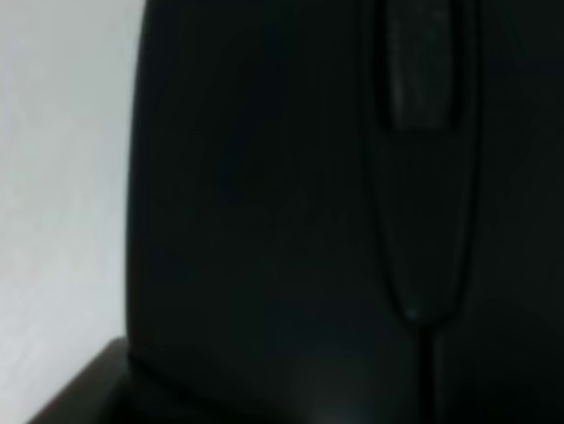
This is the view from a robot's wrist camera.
### Identify whichever of pixel column 286, row 395 and pixel column 11, row 148 lies farther from the camera.
Comparing how far pixel column 286, row 395 and pixel column 11, row 148 are from the camera, the farther is pixel column 11, row 148.

### Which is the more distant of pixel column 83, row 179 and pixel column 536, row 90?
Comparing pixel column 536, row 90 and pixel column 83, row 179, the more distant object is pixel column 83, row 179.

### Checking: how far is pixel column 536, row 90 from pixel column 281, row 193, in inches?
The 3D distance between pixel column 536, row 90 and pixel column 281, row 193 comes to 1.1 inches.

### How far off is pixel column 302, row 197 from whoever took this picture, in inches?
Looking through the camera, pixel column 302, row 197 is about 4.2 inches away.

